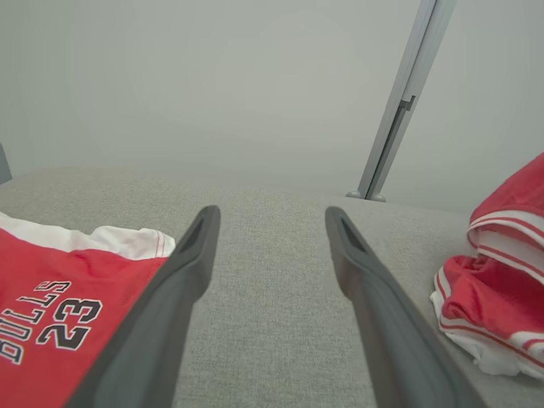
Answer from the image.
Let me know how far beyond the point at column 371, row 306 the point at column 482, row 137 sits along the viewing direction. Use inches. Roughly is fine. Return JSON.
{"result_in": 23}
What's the front-to-back distance from the point at column 263, row 230 to the point at column 454, row 75, relative to the camera? Use inches. Roughly is fine. Return JSON.
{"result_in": 11}
For this image, determine the depth of the point at column 302, row 177. Use inches. Roughly is fine. Return JSON.
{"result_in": 29}
For this image, determine the depth of the point at column 83, row 355. Use inches. Roughly is fine. Return JSON.
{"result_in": 7}
What is the distance between the point at column 302, row 177 and the point at column 482, row 137, measured point to point? Use inches. Roughly is fine. Return JSON.
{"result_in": 18}
Can you tell how far the point at column 53, row 293 is from the camera? Use inches. Roughly is fine. Return JSON.
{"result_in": 8}
Distance between the point at column 53, row 293 and the point at column 83, row 355 please
Use inches. Roughly is fine. Return JSON.
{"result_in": 2}
